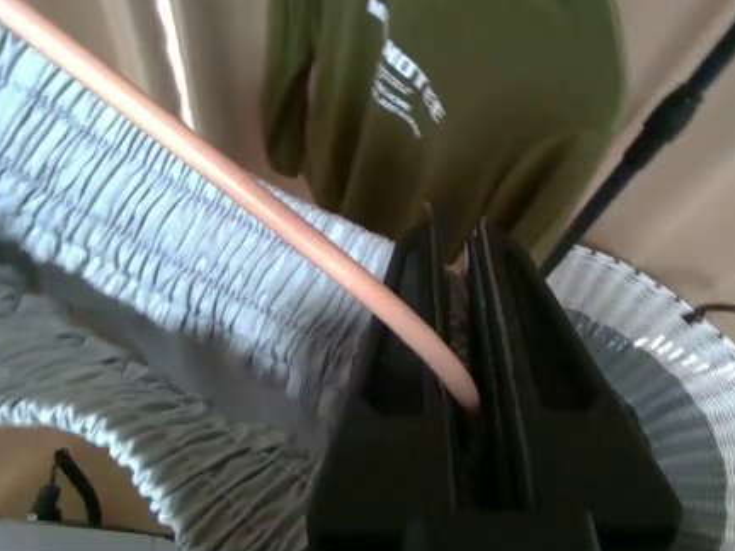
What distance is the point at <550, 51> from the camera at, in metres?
0.315 metres.
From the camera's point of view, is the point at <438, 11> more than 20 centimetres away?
Yes.
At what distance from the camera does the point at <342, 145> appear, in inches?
25.3 inches.
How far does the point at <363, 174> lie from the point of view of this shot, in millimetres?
598 millimetres.
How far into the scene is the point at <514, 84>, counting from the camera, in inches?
13.8 inches.
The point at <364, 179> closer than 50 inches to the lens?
Yes.
